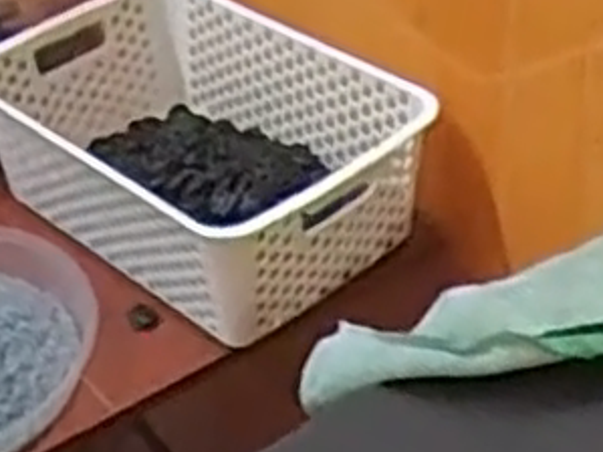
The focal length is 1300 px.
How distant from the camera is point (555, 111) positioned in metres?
0.813

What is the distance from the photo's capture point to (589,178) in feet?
2.653

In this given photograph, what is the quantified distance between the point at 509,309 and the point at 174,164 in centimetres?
46.9

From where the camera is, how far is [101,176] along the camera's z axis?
2.858ft

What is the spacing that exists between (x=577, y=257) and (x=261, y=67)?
18.51 inches

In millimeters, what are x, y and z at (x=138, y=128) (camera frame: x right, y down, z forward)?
(-135, -81, 1081)

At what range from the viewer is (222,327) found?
85.6 cm

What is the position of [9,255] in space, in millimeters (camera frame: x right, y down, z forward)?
(-206, 21, 913)

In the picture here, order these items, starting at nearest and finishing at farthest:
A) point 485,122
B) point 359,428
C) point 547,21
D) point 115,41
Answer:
1. point 359,428
2. point 547,21
3. point 485,122
4. point 115,41

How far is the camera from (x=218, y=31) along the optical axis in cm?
104.1

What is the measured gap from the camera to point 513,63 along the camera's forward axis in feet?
2.741

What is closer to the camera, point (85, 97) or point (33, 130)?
point (33, 130)

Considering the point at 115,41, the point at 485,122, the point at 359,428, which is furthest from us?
the point at 115,41

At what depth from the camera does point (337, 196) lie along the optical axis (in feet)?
2.783

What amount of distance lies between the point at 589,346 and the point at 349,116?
47.6 cm

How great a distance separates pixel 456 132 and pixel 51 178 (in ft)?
0.966

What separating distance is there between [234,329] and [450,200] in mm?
202

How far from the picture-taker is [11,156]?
971 mm

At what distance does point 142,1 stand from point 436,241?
0.313 meters

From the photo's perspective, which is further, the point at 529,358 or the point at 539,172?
the point at 539,172

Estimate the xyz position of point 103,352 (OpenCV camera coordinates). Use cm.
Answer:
(-13.2, 8.4, 86.2)

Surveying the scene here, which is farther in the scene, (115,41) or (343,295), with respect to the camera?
(115,41)

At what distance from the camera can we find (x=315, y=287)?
0.897 metres
